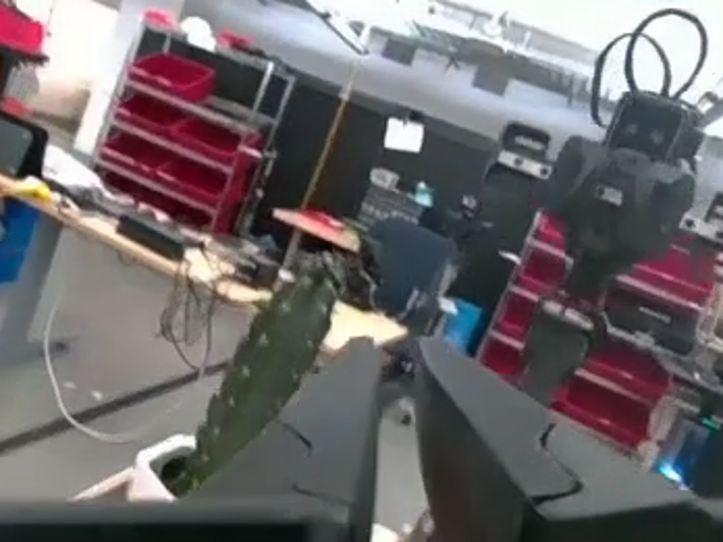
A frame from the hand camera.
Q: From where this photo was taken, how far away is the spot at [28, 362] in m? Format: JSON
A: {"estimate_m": 2.97}
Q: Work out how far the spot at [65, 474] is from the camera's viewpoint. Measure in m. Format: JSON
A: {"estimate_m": 2.31}
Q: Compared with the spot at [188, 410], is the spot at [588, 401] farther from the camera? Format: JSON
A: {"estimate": true}
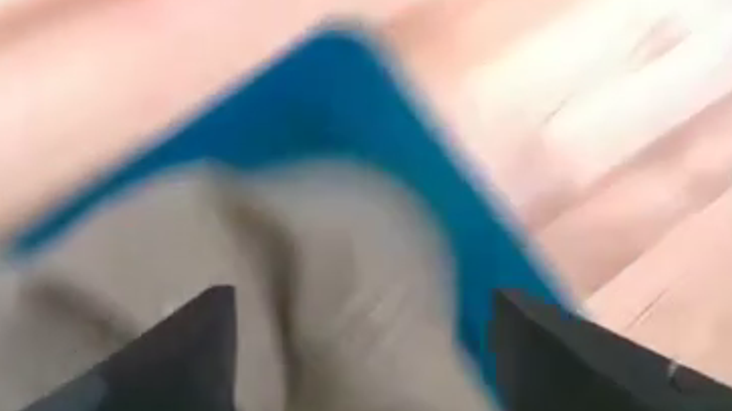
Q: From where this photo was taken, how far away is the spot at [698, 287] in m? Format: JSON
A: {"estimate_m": 0.41}
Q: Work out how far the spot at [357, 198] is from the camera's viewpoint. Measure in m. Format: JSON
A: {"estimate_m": 0.22}
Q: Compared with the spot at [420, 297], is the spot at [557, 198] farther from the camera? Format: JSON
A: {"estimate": true}
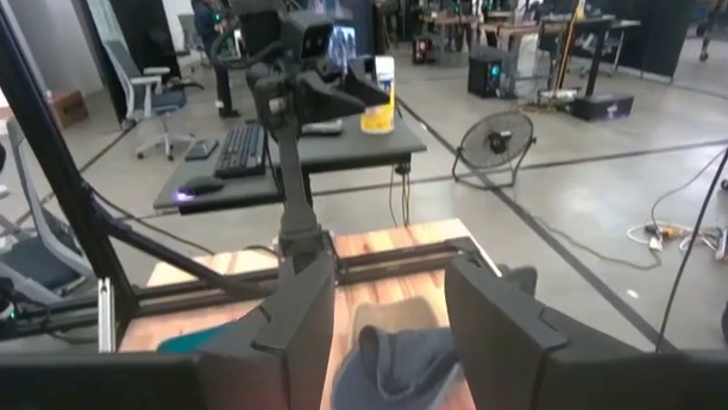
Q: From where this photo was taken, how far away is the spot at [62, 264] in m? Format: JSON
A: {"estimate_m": 1.61}
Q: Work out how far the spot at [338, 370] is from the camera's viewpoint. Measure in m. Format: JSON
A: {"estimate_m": 0.60}
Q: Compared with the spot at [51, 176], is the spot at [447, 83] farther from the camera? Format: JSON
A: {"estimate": true}
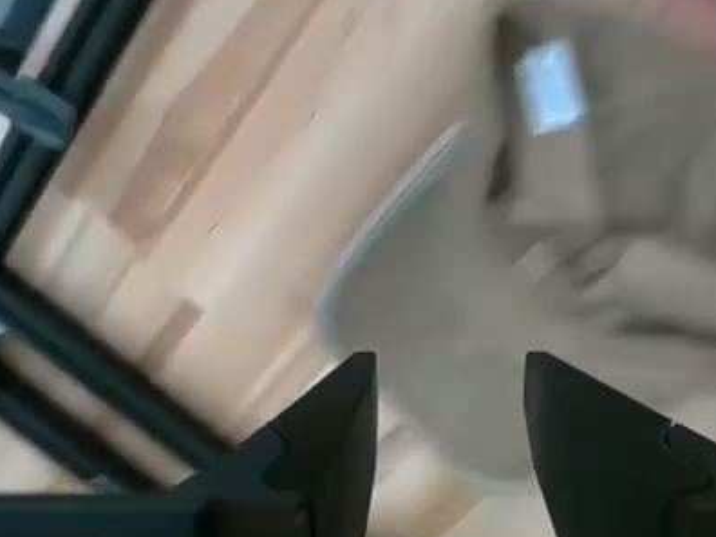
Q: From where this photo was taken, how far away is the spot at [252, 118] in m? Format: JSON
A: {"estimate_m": 0.30}
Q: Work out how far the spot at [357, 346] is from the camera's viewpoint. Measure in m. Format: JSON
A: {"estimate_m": 0.29}
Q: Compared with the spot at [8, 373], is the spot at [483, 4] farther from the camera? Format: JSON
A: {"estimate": false}
